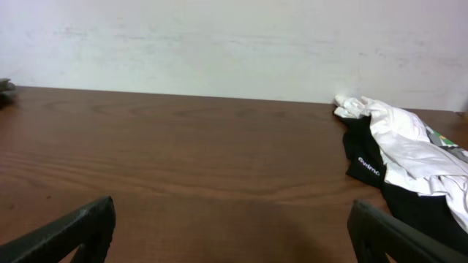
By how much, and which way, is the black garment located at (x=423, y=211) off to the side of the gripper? right 9.6 in
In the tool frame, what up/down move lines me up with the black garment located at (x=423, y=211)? down 5.9 in
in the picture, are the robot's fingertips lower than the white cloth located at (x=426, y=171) yes
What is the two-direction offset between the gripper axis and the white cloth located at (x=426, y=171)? right 11.1 in, then down 4.9 in
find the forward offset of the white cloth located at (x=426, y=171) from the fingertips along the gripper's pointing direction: 8.5 in
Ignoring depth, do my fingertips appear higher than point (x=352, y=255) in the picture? yes
